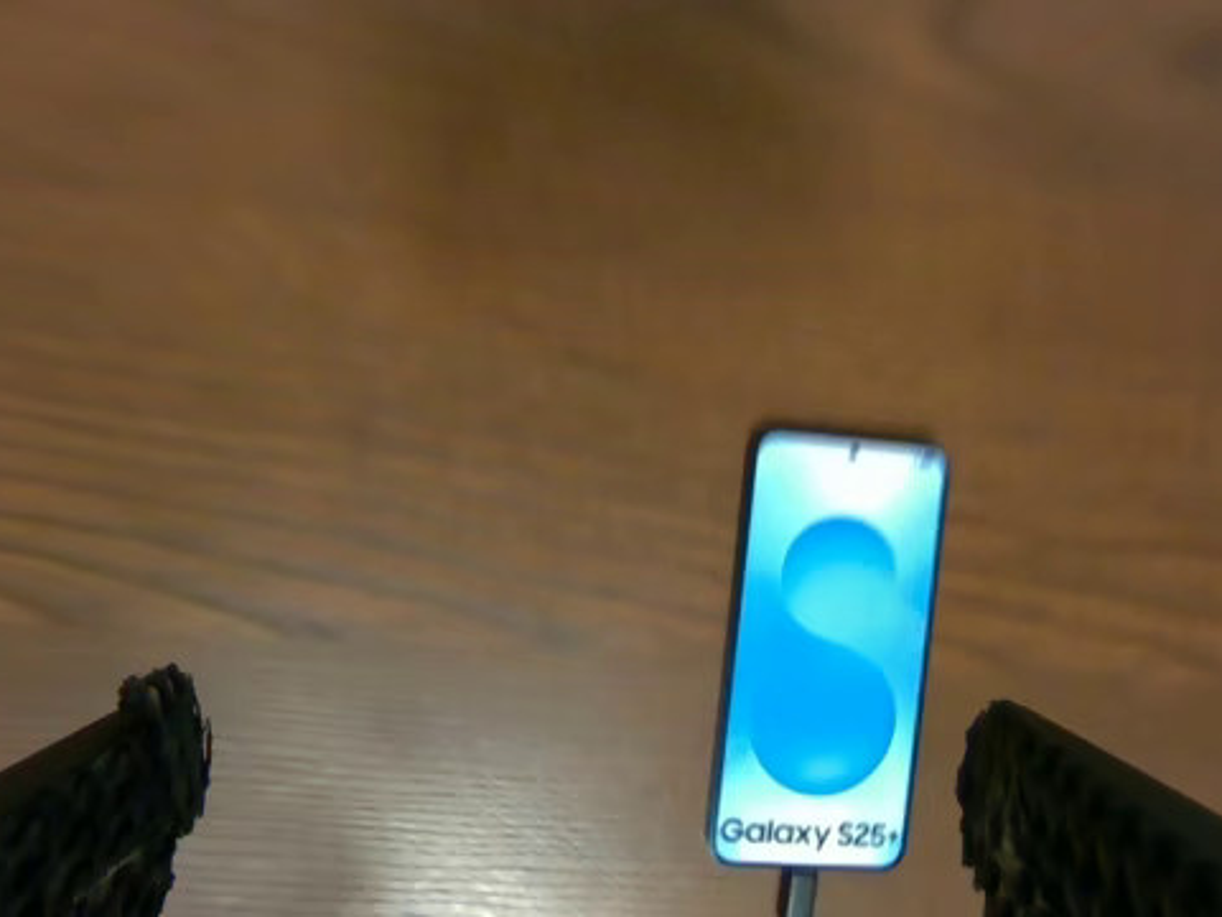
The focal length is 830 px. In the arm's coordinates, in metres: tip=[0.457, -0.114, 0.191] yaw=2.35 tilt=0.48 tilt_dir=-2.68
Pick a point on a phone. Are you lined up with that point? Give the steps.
Phone: at (841, 492)
Going straight down, the gripper lands at: (488, 555)
Offset right in the image ≈ 0.126 m
Offset up in the image ≈ 0.023 m
Image right, in the arm's axes = (cos(yaw), sin(yaw)) = (cos(2.35), sin(2.35)) = (-0.703, 0.711)
Image up, in the arm's axes = (-sin(yaw), cos(yaw)) = (-0.711, -0.703)
Move = offset right × image right + offset up × image up = 0.126 × (-0.703, 0.711) + 0.023 × (-0.711, -0.703) = (-0.105, 0.073) m
Target = tip + move = (0.457, -0.114) + (-0.105, 0.073) = (0.352, -0.041) m
Length of the move = √((-0.105)² + 0.073²) = 0.128 m
Lined up (within 0.02 m)? 0.128 ≥ 0.02, so no
